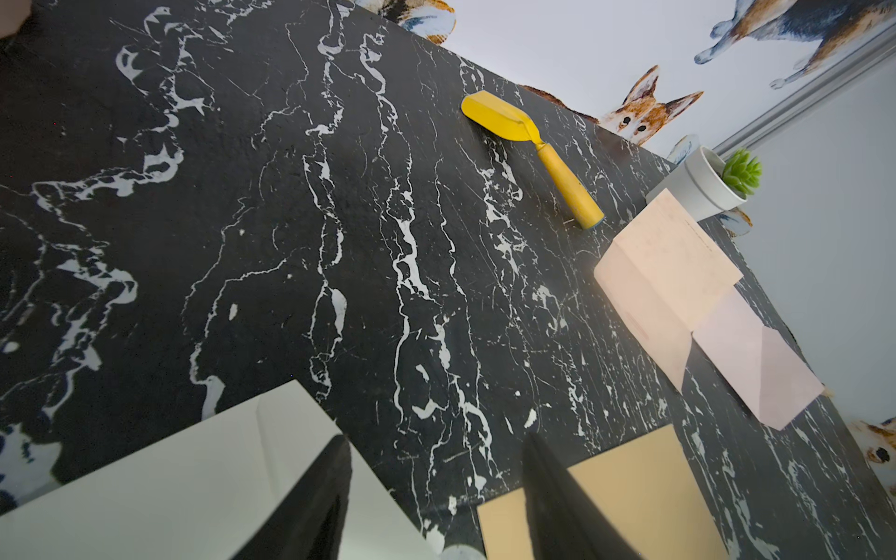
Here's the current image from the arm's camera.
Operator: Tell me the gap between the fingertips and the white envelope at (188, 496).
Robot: about 104mm
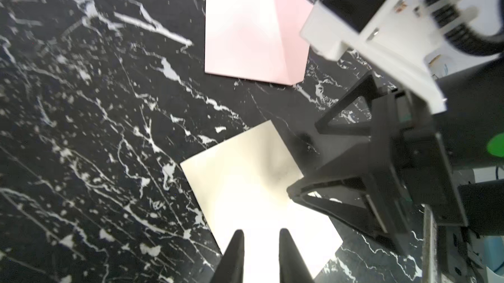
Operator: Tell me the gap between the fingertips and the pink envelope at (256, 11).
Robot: about 293mm
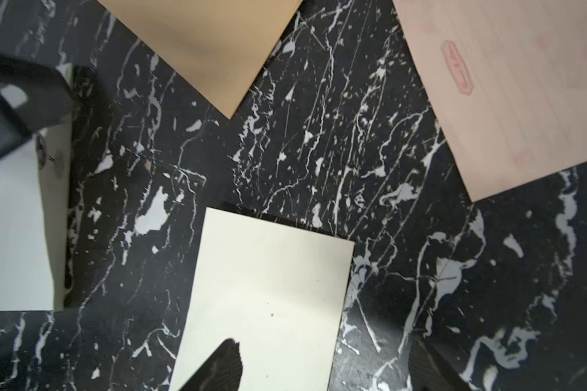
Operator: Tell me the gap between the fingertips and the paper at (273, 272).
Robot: about 80mm
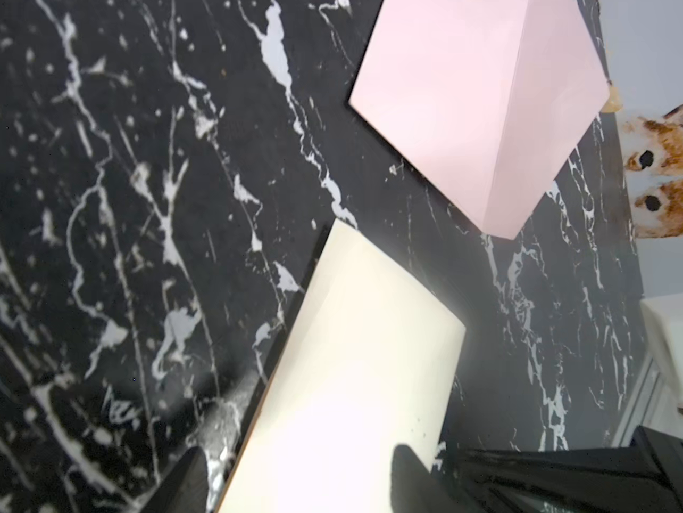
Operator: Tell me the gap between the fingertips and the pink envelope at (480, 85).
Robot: about 213mm
